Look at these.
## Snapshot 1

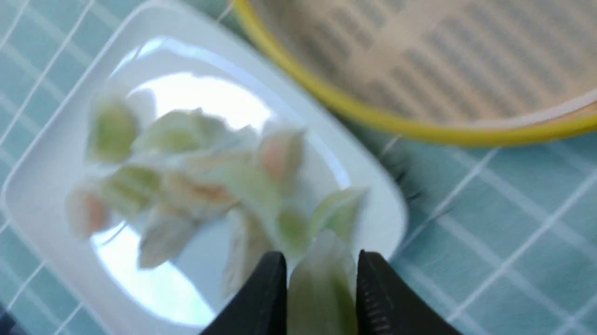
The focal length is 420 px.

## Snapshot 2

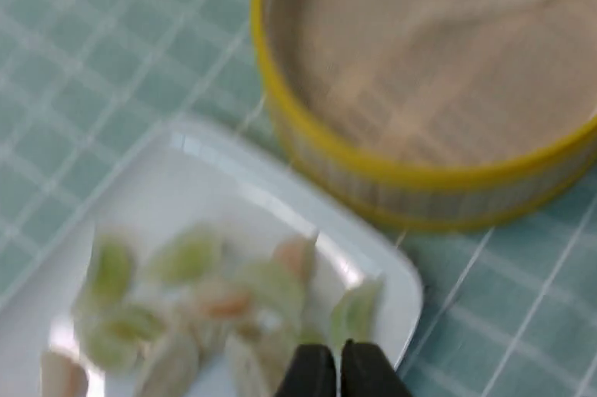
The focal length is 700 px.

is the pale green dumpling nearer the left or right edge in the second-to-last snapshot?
left
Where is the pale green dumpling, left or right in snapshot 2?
left
